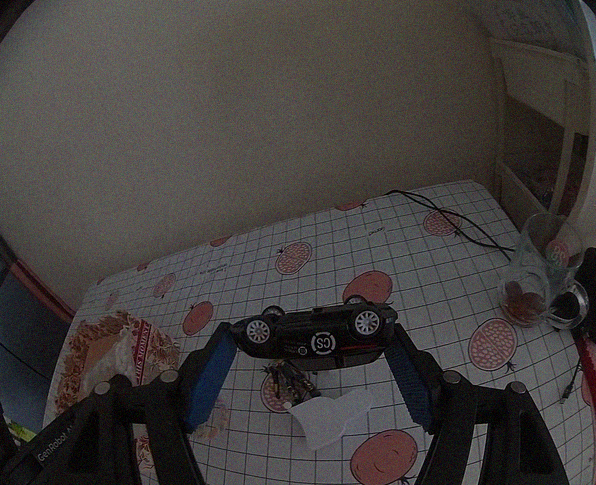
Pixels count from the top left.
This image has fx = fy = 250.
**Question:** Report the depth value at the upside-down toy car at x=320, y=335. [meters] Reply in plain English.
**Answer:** As far as I can tell, the upside-down toy car at x=320, y=335 is 0.091 m from the camera.

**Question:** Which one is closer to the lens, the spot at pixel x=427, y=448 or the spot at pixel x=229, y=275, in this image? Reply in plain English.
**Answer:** In this photo, of the spot at pixel x=427, y=448 and the spot at pixel x=229, y=275, the one closer to the camera is the spot at pixel x=427, y=448.

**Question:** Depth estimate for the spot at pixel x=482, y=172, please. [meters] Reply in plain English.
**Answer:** The depth of the spot at pixel x=482, y=172 is 0.449 m.

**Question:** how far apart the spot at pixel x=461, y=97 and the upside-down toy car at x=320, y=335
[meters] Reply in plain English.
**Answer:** A string stretched from the spot at pixel x=461, y=97 to the upside-down toy car at x=320, y=335 would measure 0.516 m.

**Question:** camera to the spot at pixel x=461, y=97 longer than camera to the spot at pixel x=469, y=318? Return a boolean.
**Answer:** true

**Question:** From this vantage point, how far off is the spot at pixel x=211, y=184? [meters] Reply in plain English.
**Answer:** Seen from the camera, the spot at pixel x=211, y=184 lies at a depth of 0.536 m.

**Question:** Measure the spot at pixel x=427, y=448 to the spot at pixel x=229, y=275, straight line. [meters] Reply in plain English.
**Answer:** The segment joining the spot at pixel x=427, y=448 and the spot at pixel x=229, y=275 has a length of 0.420 m.

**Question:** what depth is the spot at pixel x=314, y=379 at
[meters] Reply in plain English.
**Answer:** The spot at pixel x=314, y=379 sits 0.269 m from the camera.

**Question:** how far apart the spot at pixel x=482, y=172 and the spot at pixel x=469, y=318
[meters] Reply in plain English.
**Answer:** distance from the spot at pixel x=482, y=172 to the spot at pixel x=469, y=318 is roughly 0.392 m

